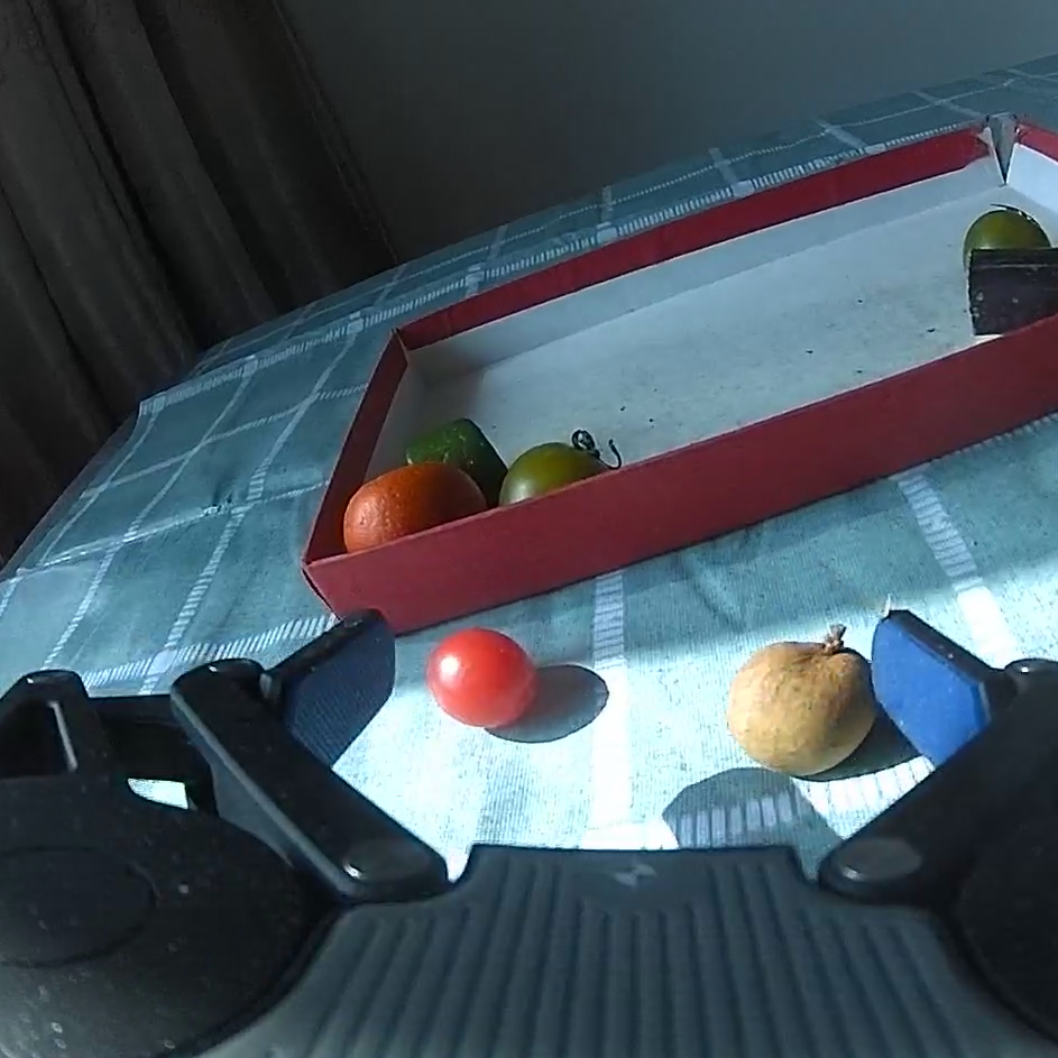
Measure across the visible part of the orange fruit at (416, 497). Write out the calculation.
Real span ~ 4.1 cm
Opposite edges: (344, 521), (472, 479)
Span in the image = sqrt((472 - 344)**2 + (521 - 479)**2) = 135 px
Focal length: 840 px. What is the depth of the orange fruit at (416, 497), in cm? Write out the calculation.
Depth = focal length * real span / span in the image = 840 * 4.1 / 135 = 25.5 cm
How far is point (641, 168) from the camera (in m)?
1.256
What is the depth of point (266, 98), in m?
1.159
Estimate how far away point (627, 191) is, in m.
0.636
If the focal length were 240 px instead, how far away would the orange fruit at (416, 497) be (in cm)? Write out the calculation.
Depth = focal length * real span / span in the image = 240 * 4.1 / 135 = 7.3 cm
